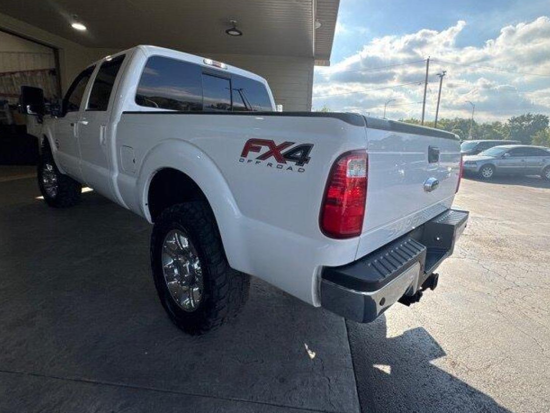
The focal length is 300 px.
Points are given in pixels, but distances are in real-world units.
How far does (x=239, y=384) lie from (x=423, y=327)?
1558 millimetres

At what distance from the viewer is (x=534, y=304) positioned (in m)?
2.81

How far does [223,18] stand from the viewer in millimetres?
7739

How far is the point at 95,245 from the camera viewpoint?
3.86 m

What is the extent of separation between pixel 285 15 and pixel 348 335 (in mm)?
7488

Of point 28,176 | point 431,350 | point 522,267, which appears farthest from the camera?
point 28,176

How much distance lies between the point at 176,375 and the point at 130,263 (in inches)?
71.3

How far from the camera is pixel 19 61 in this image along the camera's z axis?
11.3m

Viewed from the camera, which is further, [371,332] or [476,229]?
[476,229]

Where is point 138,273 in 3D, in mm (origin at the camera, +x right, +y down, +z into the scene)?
(-1366, 671, 3206)

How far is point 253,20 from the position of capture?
7693mm

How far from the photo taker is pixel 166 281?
2405 mm

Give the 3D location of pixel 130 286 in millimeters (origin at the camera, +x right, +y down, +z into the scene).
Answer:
(-1326, 733, 2961)

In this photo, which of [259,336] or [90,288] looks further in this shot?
[90,288]

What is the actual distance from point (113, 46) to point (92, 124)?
10293 millimetres

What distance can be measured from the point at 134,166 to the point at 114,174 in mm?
508

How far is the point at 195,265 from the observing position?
2.18m

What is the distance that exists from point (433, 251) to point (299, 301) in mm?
1256

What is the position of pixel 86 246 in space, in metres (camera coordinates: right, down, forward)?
(-2.23, 0.47, 3.81)

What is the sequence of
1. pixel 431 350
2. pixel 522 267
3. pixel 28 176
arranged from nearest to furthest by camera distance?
pixel 431 350, pixel 522 267, pixel 28 176

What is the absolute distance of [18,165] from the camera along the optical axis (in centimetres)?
1037

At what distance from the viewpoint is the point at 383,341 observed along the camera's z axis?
2282 mm

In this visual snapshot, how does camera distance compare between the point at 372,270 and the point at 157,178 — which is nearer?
the point at 372,270
